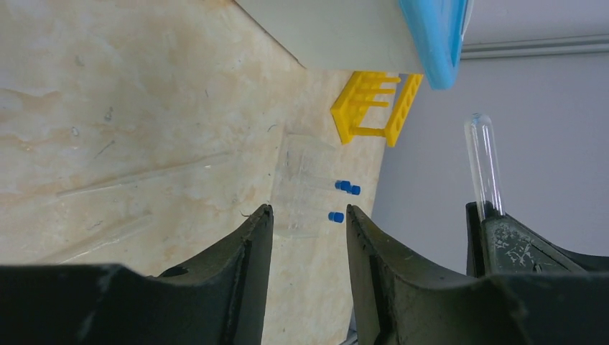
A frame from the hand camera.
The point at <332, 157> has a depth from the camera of 53 cm.
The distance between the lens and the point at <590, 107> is 62 cm.
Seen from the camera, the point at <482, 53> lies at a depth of 73 cm.
